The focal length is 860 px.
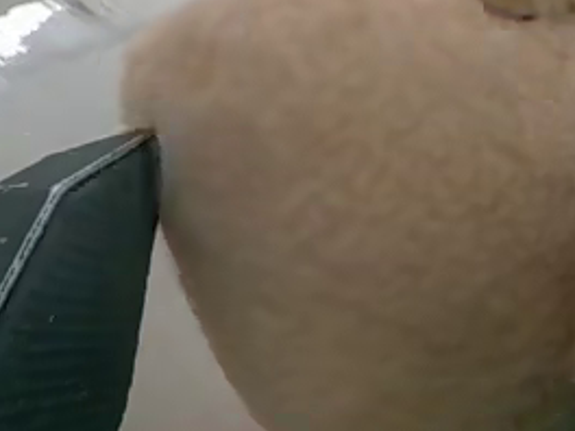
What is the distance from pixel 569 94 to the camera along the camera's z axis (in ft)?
0.319

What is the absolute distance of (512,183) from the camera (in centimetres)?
9.5

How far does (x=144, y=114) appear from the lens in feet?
0.354

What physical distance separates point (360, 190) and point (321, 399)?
25 mm

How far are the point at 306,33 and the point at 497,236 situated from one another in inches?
1.30

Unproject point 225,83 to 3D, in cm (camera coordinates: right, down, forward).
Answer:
(-0.7, -1.6, 10.3)

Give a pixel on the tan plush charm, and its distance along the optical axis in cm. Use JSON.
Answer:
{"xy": [421, 186], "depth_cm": 9.6}

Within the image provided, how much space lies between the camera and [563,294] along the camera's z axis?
0.311 feet

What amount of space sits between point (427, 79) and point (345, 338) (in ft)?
0.102

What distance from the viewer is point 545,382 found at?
96 mm

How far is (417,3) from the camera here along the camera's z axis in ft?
0.338

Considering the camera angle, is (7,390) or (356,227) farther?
(356,227)

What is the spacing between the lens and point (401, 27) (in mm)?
101

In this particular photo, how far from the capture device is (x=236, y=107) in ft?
0.335

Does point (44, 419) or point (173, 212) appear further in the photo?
point (173, 212)

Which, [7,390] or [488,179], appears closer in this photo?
[7,390]

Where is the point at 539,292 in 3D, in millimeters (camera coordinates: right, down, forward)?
(28, 9, 95)
